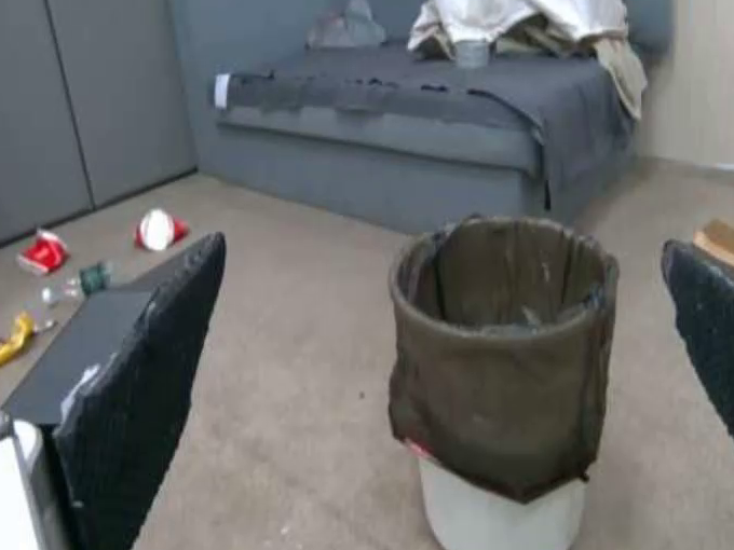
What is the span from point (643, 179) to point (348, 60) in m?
0.904

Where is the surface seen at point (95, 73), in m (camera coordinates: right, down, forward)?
(-0.913, -0.510, 1.788)

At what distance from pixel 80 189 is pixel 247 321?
1061mm

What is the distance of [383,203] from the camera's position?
140.6cm

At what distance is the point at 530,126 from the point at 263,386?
0.639 metres

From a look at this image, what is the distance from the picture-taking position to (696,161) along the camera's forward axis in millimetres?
1504

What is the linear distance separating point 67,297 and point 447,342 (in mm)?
1155

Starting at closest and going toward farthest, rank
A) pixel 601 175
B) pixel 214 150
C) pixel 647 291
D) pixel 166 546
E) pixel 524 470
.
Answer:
pixel 524 470
pixel 166 546
pixel 647 291
pixel 601 175
pixel 214 150

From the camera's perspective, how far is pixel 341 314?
1097 millimetres

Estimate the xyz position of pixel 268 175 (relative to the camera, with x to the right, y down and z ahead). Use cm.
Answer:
(-31.9, -24.4, 173.6)

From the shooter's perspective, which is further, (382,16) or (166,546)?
(382,16)

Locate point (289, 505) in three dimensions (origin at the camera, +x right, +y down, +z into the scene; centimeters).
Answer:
(-10.1, 23.0, 71.5)

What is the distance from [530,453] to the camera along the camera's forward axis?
505 millimetres

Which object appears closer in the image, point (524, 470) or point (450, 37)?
point (524, 470)

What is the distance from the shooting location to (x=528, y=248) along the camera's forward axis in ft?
2.202

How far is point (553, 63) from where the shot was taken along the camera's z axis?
1300 mm

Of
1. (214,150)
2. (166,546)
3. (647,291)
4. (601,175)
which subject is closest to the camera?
(166,546)

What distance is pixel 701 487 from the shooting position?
25.53 inches

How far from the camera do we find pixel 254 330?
1084 millimetres

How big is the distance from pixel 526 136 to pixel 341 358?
49.9cm

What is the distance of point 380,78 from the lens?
1337 millimetres

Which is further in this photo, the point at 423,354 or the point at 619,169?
the point at 619,169

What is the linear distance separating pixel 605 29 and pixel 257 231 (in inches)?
39.47
